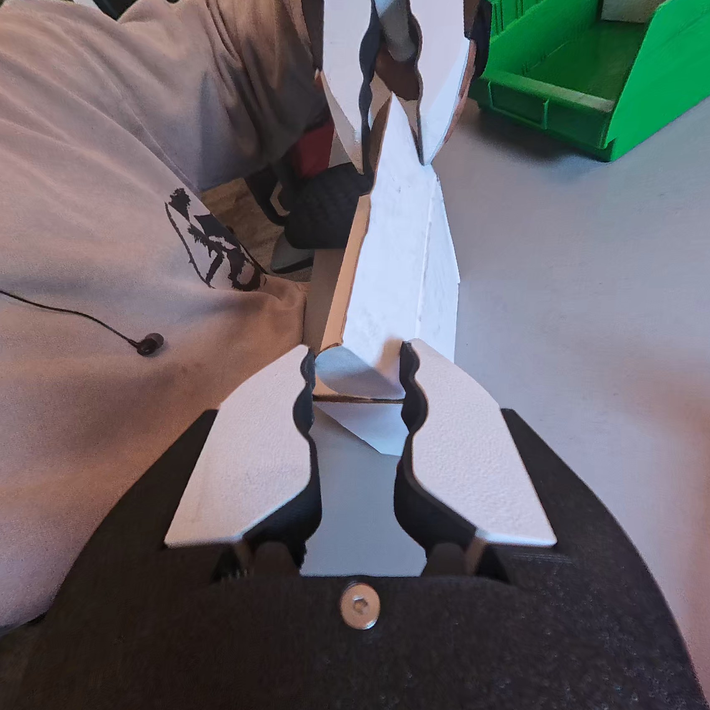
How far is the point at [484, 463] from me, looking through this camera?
75 mm
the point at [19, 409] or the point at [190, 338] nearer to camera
the point at [19, 409]
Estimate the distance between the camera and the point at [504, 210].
314 mm
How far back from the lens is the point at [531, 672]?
41 mm
